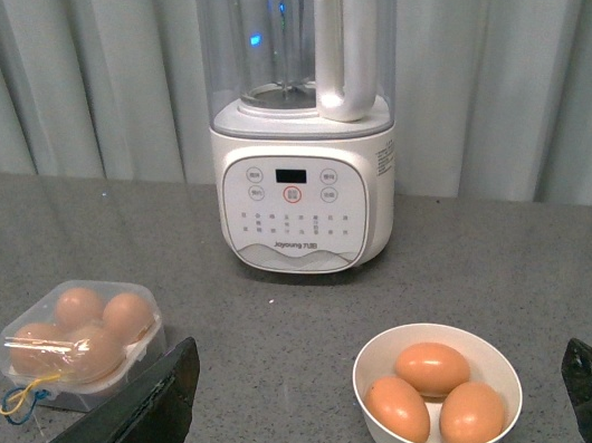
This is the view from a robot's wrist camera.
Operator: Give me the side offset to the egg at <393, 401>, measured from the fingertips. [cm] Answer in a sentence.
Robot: The lateral offset of the egg at <393, 401> from the gripper fingertips is 3.2 centimetres right.
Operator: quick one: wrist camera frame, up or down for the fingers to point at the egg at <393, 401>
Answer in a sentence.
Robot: The gripper, to aim squarely at the egg at <393, 401>, must move in the image down.
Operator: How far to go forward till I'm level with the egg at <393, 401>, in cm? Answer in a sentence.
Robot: Measured along the approach axis, the fingertips are short of the egg at <393, 401> by 14.0 centimetres.
